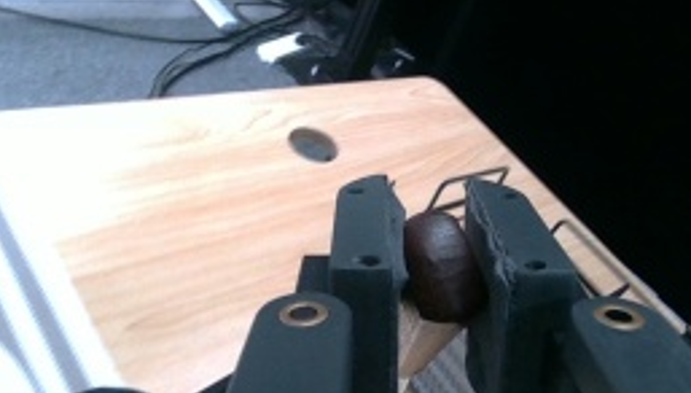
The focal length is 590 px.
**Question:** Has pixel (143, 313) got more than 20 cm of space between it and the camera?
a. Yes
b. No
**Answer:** a

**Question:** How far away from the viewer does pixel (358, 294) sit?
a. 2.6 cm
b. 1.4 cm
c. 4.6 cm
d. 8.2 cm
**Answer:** d

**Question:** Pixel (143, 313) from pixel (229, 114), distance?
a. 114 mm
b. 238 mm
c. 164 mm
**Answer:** b

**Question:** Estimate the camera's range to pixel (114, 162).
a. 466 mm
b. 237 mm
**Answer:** a

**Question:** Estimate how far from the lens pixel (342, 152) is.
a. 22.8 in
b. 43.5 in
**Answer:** a

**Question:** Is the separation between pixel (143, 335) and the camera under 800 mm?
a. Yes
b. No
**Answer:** a

